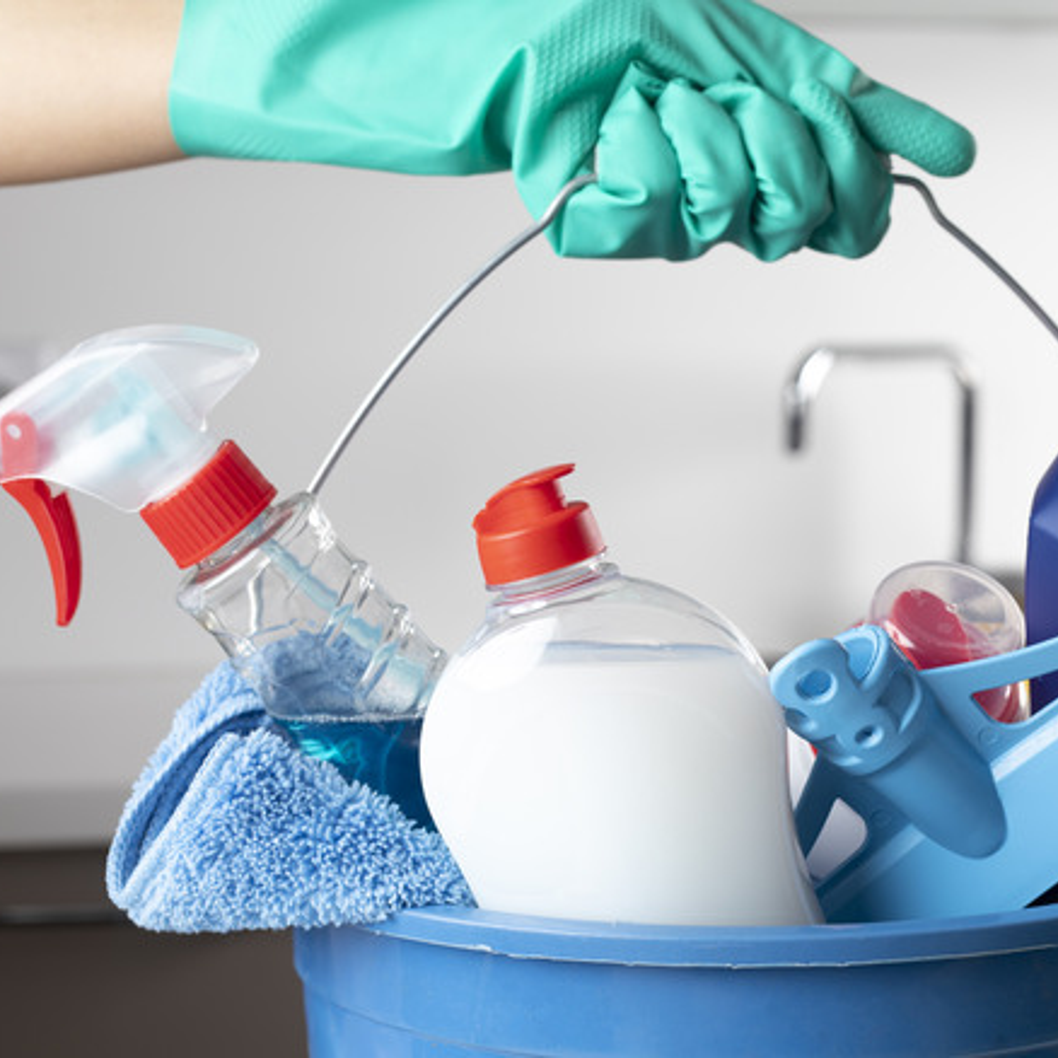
The real-world length of the red bottle cap at pixel (211, 506) comes to approximately 1.4 inches.
The camera sees the bottle with blue liquid at pixel (216, 539) at a depth of 32.4 inches.
The bottle with blue liquid at pixel (216, 539) has a width of 2.9 inches.
The white plastic bottle at pixel (607, 742) has a width of 3.9 inches.
